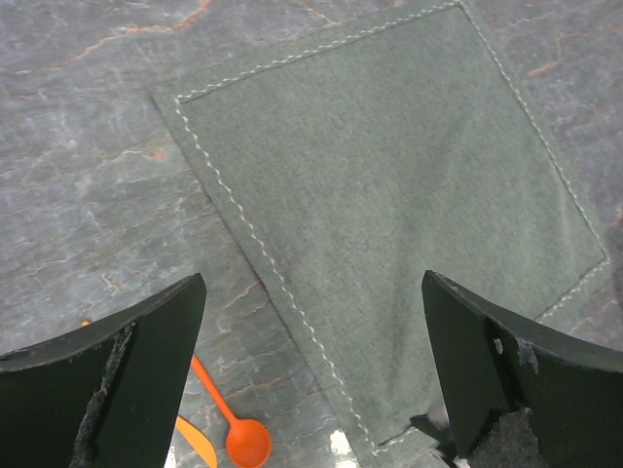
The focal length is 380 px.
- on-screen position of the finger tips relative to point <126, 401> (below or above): above
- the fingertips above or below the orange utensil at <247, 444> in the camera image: above
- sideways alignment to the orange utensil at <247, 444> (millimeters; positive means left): +66
